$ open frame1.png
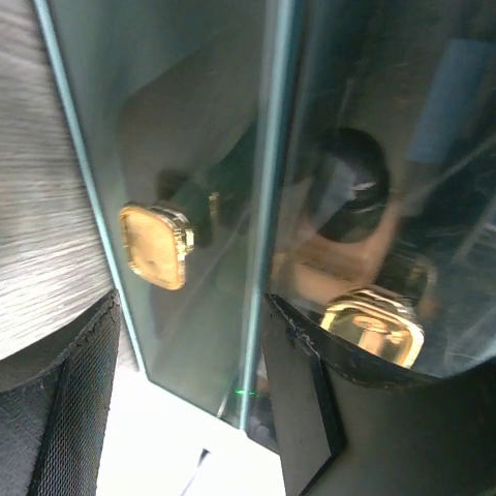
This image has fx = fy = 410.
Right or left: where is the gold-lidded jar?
Right
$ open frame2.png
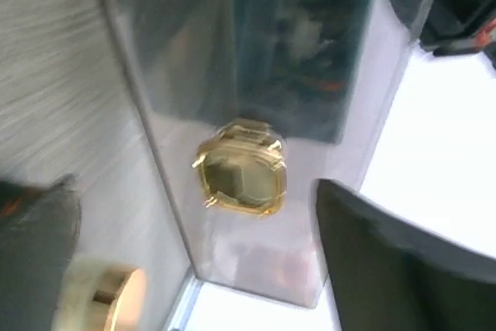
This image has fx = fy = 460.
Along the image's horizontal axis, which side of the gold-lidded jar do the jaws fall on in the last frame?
Right
